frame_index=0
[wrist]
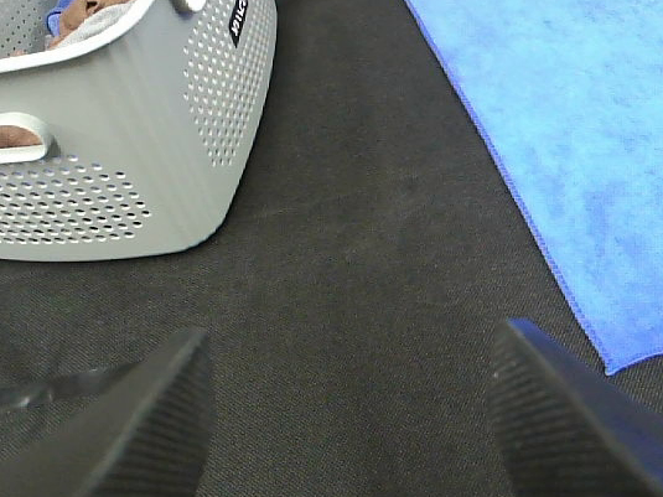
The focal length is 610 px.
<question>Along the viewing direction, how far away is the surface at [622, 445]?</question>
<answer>76mm.</answer>
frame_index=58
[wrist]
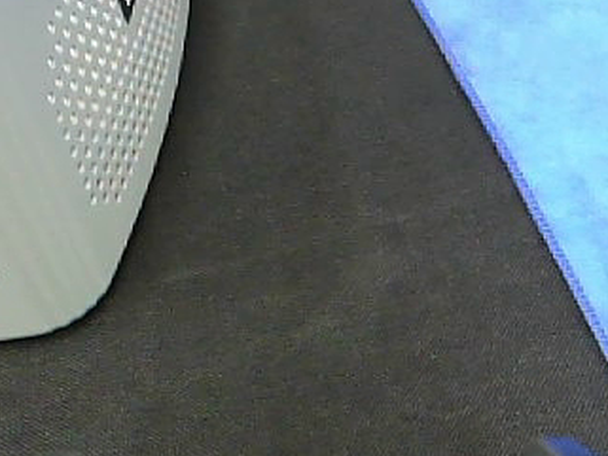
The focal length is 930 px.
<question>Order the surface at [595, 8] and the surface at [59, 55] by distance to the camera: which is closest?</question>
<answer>The surface at [59, 55].</answer>
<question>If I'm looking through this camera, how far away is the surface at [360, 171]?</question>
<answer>502mm.</answer>
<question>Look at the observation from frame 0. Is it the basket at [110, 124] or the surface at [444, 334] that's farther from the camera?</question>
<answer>The surface at [444, 334].</answer>
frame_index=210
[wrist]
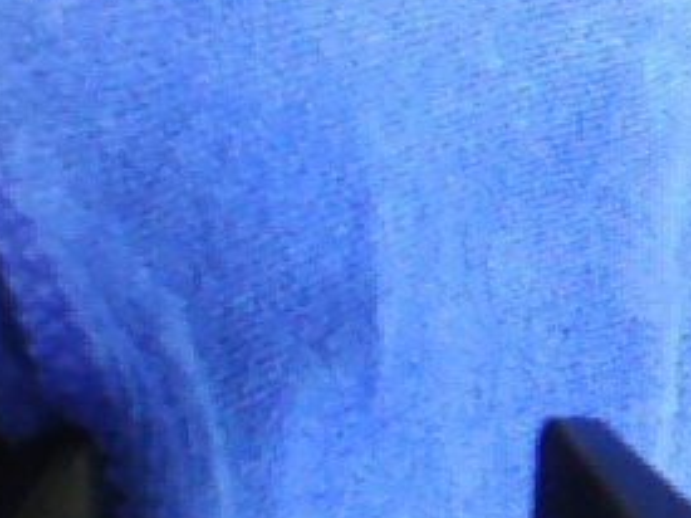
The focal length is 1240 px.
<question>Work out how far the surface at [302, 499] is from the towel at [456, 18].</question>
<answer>59mm.</answer>
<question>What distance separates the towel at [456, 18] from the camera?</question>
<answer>148mm.</answer>
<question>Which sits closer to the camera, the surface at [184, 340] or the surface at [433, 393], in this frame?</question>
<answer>The surface at [184, 340].</answer>
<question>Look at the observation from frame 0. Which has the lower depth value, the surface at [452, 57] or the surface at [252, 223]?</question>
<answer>The surface at [252, 223].</answer>
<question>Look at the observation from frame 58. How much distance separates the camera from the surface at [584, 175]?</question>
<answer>481mm.</answer>
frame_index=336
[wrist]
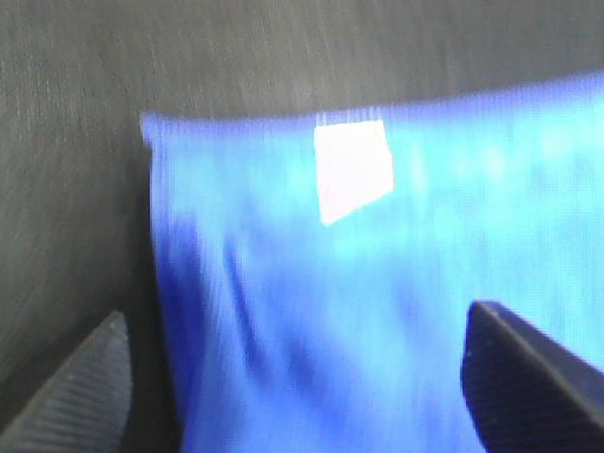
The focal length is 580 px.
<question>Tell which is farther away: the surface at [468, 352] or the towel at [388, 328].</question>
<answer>The towel at [388, 328].</answer>
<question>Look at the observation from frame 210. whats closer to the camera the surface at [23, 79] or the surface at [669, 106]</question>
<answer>The surface at [23, 79].</answer>
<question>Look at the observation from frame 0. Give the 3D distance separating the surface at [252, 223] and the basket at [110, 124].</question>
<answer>150mm.</answer>
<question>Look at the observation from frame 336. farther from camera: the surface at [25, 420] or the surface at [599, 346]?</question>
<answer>The surface at [599, 346].</answer>
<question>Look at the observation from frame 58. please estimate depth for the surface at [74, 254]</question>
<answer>419mm.</answer>
